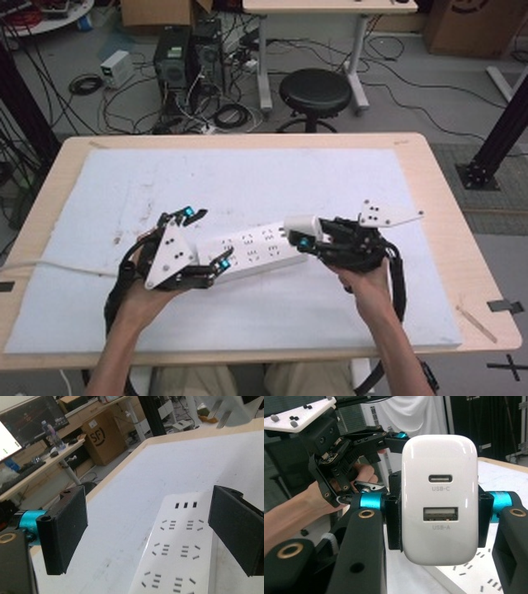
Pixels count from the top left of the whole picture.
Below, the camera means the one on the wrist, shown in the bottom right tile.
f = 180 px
How broad is the charger at pixel (x=440, y=498)?
(A) 20 millimetres (B) 33 millimetres (C) 55 millimetres
B
Quick question, how long is the charger at pixel (x=440, y=498)?
(A) 57 millimetres (B) 30 millimetres
A
